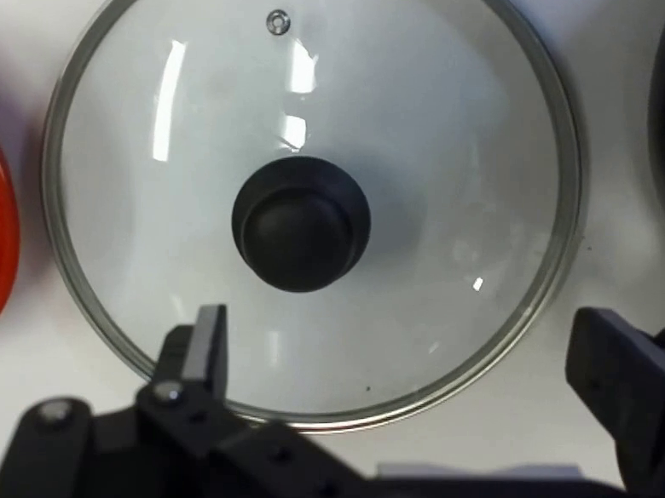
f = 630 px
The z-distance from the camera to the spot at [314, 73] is 28.2 centimetres.
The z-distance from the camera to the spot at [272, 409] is 34.8 centimetres.
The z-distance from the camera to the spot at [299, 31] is 27.5 centimetres.
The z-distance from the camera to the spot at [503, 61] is 28.2 centimetres.
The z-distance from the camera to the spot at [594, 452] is 35.7 centimetres.
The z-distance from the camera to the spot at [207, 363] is 12.7 centimetres.
